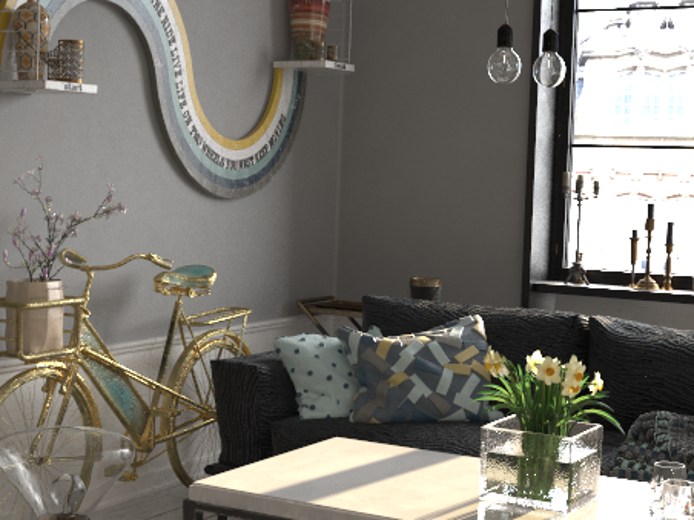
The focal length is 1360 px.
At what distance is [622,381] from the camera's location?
15.0 feet

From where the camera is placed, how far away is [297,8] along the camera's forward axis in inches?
227

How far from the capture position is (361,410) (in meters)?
4.62

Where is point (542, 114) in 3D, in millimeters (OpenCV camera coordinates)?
(842, -629, 5903)

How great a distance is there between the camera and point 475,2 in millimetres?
5997

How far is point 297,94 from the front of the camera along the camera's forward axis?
19.4 feet

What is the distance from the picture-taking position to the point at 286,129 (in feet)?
19.2

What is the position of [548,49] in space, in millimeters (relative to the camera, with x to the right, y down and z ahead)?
(465, -486, 3163)

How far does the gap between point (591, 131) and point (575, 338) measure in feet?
111

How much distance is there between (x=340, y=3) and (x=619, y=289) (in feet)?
6.02

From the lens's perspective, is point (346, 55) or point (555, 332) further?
point (346, 55)

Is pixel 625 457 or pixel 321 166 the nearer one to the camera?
pixel 625 457

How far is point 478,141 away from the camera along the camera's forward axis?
6.02 meters

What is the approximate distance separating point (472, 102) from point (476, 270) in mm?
746

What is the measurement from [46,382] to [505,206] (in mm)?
2373

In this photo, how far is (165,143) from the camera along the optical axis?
5164 millimetres

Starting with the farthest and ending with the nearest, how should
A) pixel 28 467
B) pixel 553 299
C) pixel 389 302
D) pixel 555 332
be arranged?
pixel 553 299 > pixel 389 302 > pixel 555 332 > pixel 28 467

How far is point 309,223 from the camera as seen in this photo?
6159 mm

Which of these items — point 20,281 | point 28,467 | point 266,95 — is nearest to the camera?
point 28,467

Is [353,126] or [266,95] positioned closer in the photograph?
[266,95]

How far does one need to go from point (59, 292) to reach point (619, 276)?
2661 mm

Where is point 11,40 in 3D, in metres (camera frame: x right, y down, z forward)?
(-1.08, -0.71, 4.35)

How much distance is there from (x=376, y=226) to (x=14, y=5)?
2374 mm
